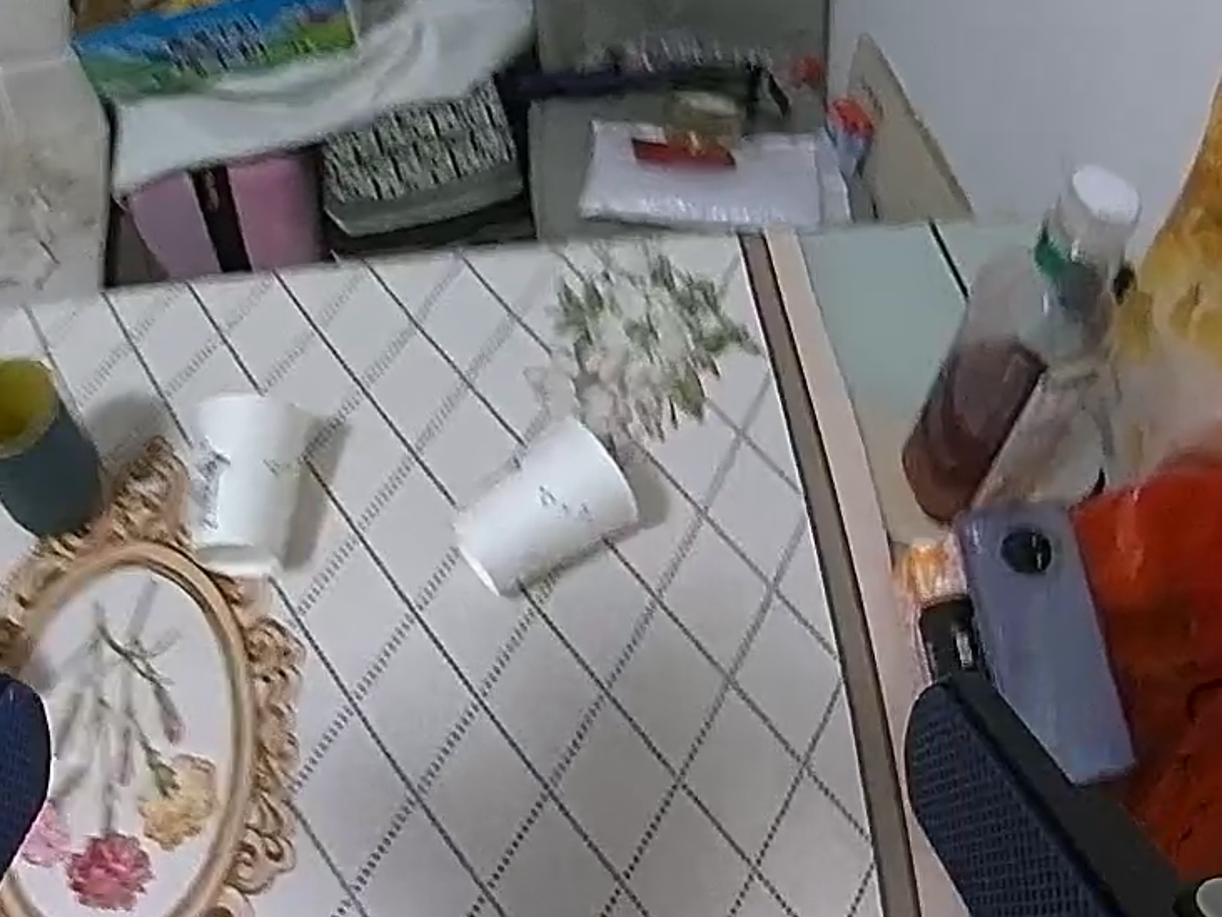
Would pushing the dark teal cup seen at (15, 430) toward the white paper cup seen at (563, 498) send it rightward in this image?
yes
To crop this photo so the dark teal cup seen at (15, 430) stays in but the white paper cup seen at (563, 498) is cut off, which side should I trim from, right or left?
right
